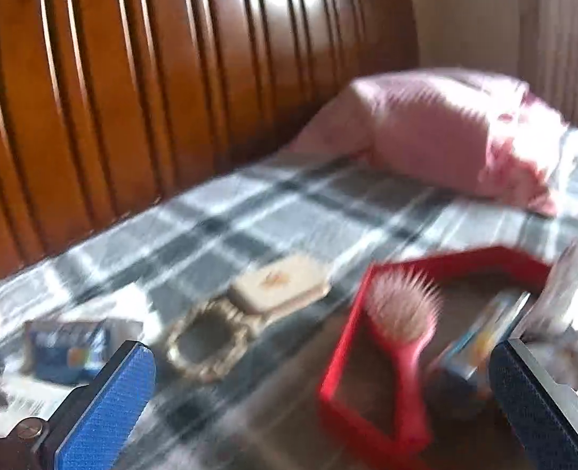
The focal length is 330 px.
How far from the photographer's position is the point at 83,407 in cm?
6.9

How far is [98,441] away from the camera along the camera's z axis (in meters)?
0.068

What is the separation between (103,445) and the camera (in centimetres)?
7.0

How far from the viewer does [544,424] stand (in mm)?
60

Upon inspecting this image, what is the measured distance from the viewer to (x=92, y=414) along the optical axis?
2.69 inches

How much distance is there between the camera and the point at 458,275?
283mm

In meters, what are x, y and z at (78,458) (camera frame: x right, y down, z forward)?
(-0.050, 0.052, 0.058)

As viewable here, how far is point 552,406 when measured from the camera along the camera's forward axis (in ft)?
0.196

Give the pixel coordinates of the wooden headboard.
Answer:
[111, 49]

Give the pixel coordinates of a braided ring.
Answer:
(209,345)

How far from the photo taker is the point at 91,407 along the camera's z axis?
70 mm

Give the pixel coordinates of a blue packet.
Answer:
(66,351)

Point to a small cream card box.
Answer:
(280,287)

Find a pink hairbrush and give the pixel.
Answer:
(401,315)

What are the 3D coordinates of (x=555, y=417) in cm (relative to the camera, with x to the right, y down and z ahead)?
(6.2, 4.6, 5.7)

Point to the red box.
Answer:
[431, 460]
